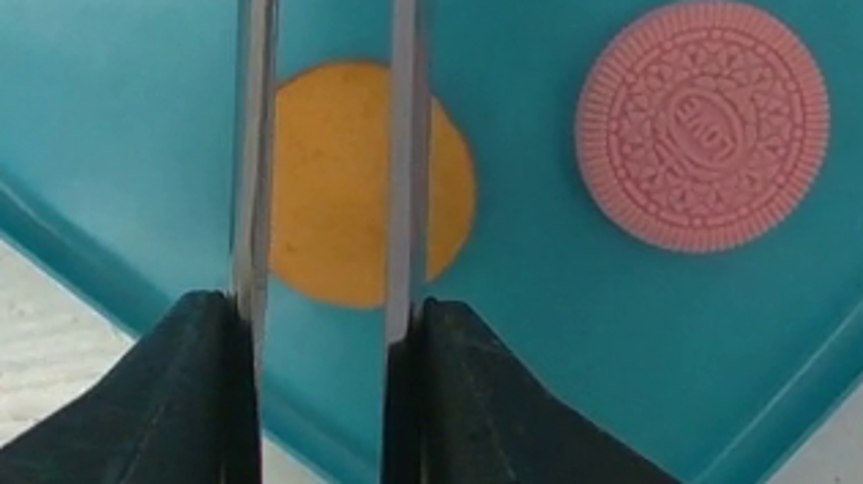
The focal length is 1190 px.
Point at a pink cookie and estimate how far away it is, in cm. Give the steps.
Location: (703, 127)
Edge pixels: (577, 125), (828, 125)
Size in the image = 828 − 577 = 251 px
True size ≈ 4.5 cm
Distance from the camera = focal length × true size / size in the image = 1190 × 4.5 / 251 = 21.3 cm
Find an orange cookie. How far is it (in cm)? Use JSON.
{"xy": [329, 184], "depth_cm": 20.5}
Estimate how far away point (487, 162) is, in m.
0.214
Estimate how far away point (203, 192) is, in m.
0.214
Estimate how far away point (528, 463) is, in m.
0.089
